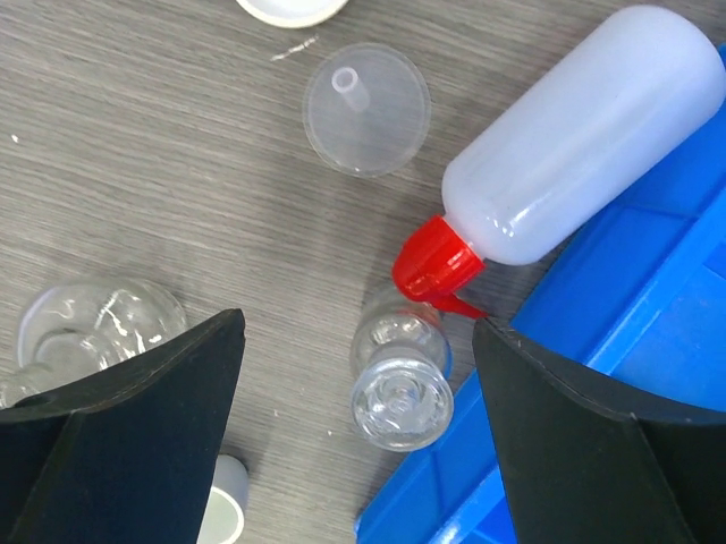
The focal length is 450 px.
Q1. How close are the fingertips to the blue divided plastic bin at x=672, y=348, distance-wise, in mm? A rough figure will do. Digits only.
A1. 194

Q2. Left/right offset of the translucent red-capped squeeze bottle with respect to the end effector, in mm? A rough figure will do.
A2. right by 86

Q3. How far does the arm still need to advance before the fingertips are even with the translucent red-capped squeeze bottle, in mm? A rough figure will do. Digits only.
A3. 65

